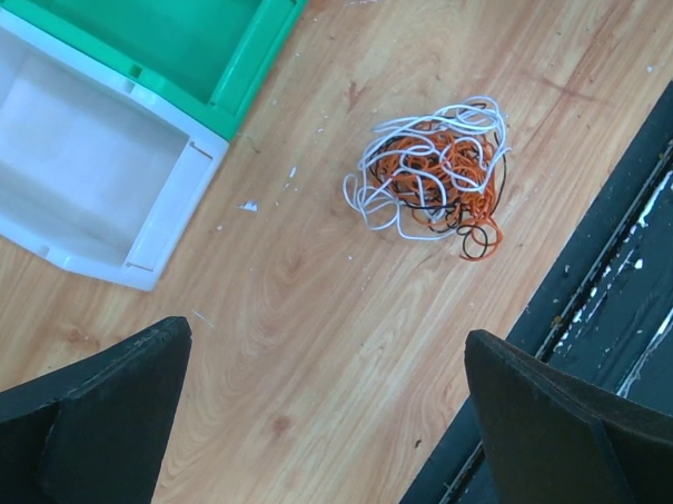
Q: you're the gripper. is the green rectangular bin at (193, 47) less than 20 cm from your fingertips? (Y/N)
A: N
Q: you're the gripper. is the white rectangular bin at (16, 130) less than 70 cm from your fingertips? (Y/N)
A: Y
